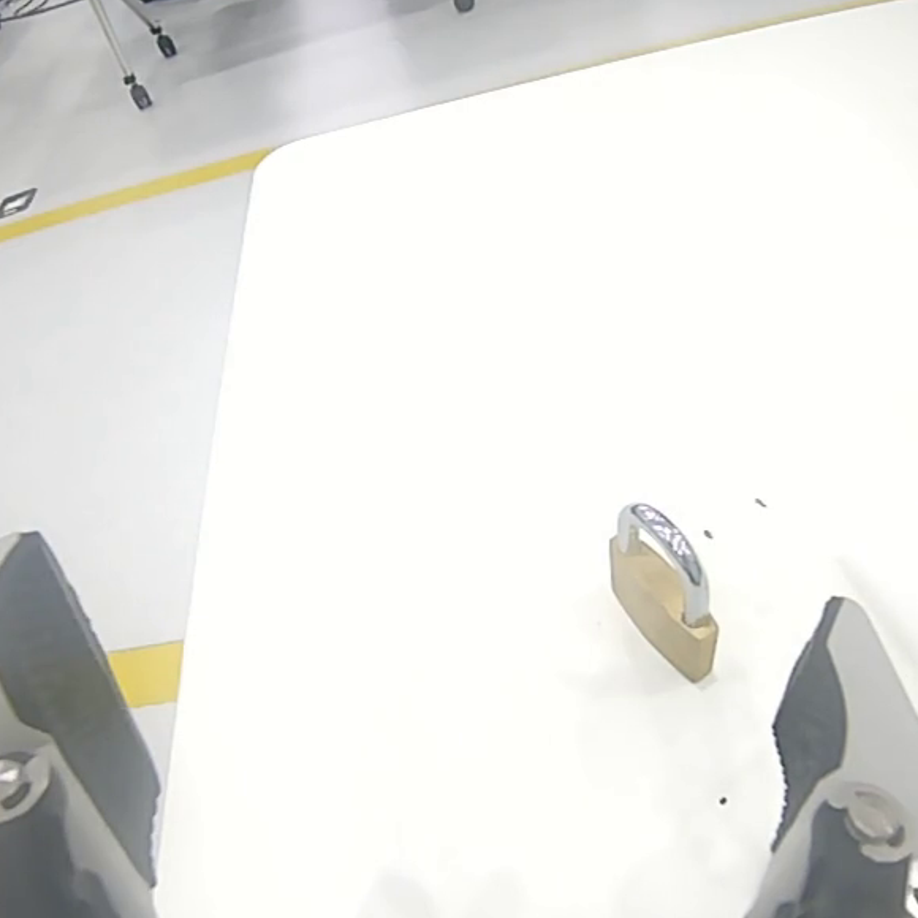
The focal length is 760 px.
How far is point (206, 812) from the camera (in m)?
0.24
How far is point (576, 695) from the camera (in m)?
0.24
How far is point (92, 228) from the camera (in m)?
1.82
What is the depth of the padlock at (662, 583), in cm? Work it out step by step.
Real size ~ 5.0 cm
Edges: (617, 519), (714, 658)
Size in pixels = sqrt((714 - 617)**2 + (658 - 519)**2) = 169 px
Depth = focal length * real size / size in pixels = 760 * 5.0 / 169 = 22.5 cm
